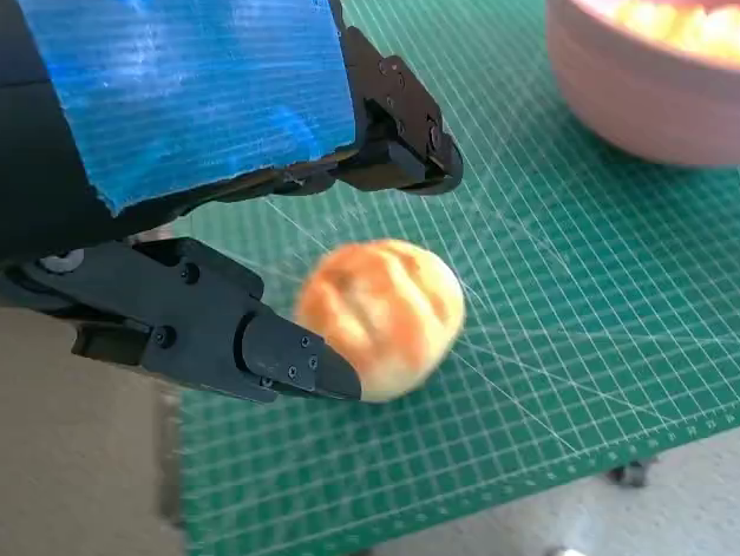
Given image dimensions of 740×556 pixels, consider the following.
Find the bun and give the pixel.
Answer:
[382, 316]

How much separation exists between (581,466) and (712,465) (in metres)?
0.056

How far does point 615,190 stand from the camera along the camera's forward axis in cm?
28.5

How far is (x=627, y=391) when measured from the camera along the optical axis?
216mm

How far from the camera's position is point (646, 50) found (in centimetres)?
20.0

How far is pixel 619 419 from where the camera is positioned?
0.209m

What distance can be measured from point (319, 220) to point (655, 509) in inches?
8.54

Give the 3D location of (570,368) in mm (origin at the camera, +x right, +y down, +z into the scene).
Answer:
(97, 44, 223)

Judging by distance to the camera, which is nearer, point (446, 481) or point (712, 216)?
point (446, 481)

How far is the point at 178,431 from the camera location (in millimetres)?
213

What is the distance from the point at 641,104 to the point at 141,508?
295 mm

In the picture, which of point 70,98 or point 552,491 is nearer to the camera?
point 70,98

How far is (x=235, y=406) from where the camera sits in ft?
0.716

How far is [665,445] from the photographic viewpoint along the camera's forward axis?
0.202 m

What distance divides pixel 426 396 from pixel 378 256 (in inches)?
2.96

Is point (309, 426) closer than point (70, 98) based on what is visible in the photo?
No

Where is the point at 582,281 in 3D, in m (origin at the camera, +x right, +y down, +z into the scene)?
(0.115, 0.002, 0.250)

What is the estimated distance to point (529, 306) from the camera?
0.242 m
